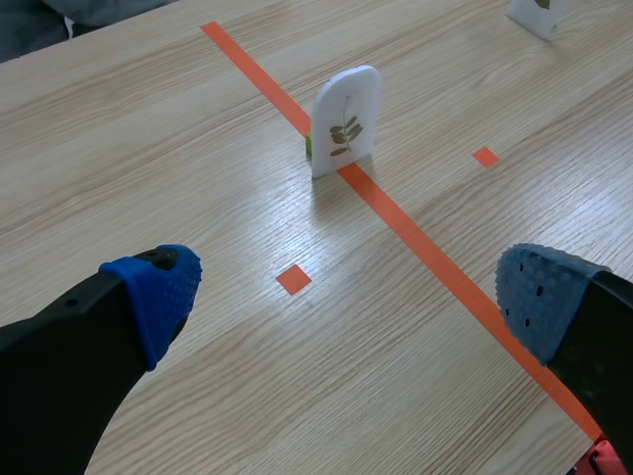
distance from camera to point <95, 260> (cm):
31.6
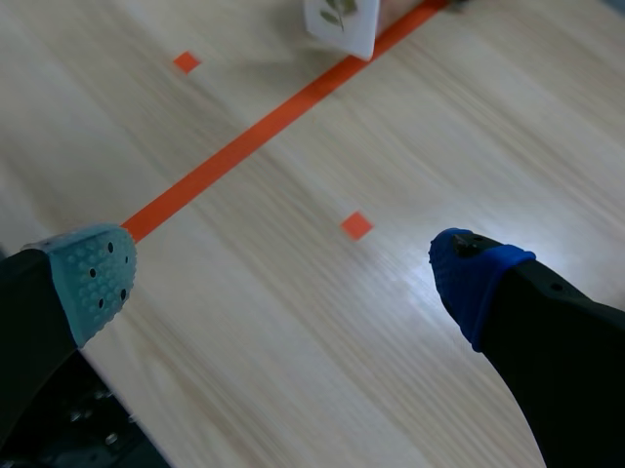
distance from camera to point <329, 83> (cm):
36.2
